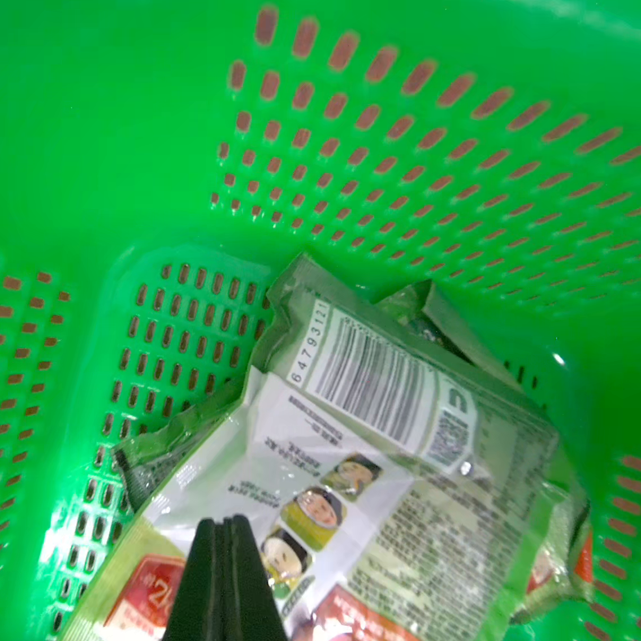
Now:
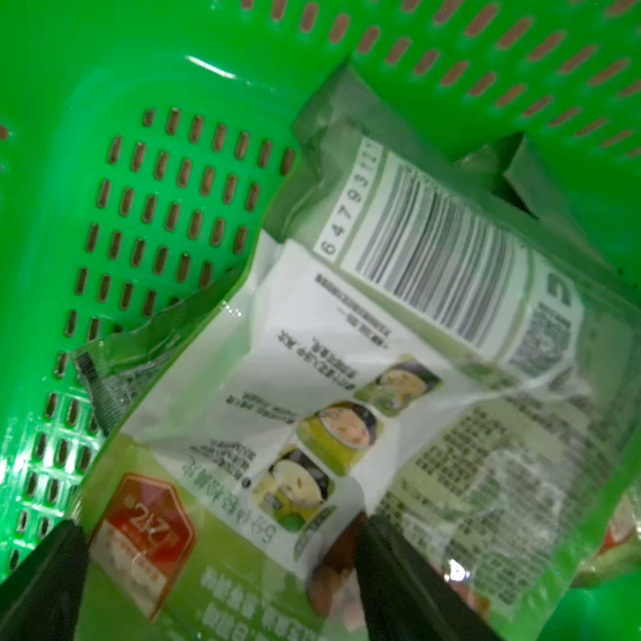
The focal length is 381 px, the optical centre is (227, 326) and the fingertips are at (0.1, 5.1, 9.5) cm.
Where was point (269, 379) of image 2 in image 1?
[259, 471]
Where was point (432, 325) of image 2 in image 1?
[371, 430]
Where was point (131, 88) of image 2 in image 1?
[159, 255]
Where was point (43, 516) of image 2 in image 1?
[82, 583]
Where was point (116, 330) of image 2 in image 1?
[143, 429]
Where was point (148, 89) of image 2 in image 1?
[166, 252]
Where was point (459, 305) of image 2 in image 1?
[388, 414]
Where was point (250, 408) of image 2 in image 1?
[245, 494]
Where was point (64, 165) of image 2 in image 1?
[110, 311]
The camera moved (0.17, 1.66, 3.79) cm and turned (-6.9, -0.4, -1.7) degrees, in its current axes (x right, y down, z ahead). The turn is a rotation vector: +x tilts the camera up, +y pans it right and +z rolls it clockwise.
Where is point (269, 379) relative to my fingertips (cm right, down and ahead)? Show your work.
In image 1: (259, 471)
Lens distortion: small, but non-square pixels can throw off triangulation
Depth by eye ≈ 7.9 cm
Right of the camera = (x − centre x) × depth / focal length = (269 − 227) × 7.9 / 381 = 0.9 cm
Down from the camera = (y − centre y) × depth / focal length = (379 − 326) × 7.9 / 381 = 1.1 cm
From the fingertips = (right, down, depth) − fingertips = (0.9, 1.1, 7.9) − (0.1, 5.1, 9.5) = (0.8, -4.0, -1.6) cm
Between the fingers? no
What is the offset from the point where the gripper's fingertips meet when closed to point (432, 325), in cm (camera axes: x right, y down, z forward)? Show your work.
In image 1: (371, 430)
Lens distortion: small
With the camera's turn undone = (371, 430) rotated by (6.9, 0.4, 1.7) degrees = (368, 386)
Shift in x = 368 − 432 = -64 px
Pixels from centre = 368 − 227 = 141 px
Depth = (focal length × move right − pixels from centre × move ahead) / shift = (381 × 0.17 − 141 × 3.79) / (-64) = (64.77 − 534.39) / (-64) = -469.62 / (-64) = 7.3 cm
Right of the camera = (x − centre x) × depth / focal length = (432 − 227) × 7.3 / 381 = 3.9 cm
Down from the camera = (y − centre y) × depth / focal length = (325 − 326) × 7.3 / 381 = 0.0 cm
From the fingertips = (right, down, depth) − fingertips = (3.9, 0.0, 7.3) − (0.1, 5.1, 9.5) = (3.8, -5.1, -2.2) cm
Between the fingers? no
